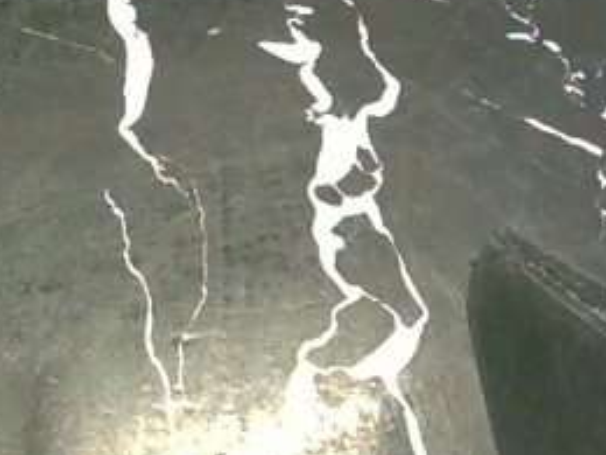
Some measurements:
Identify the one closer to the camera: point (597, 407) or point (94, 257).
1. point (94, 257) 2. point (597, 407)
2.
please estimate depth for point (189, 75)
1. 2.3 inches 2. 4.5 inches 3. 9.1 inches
3.
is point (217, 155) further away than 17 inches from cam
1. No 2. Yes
1.
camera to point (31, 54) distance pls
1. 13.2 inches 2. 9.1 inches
2.
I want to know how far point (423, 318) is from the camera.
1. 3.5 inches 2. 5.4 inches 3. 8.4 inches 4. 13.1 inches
3.
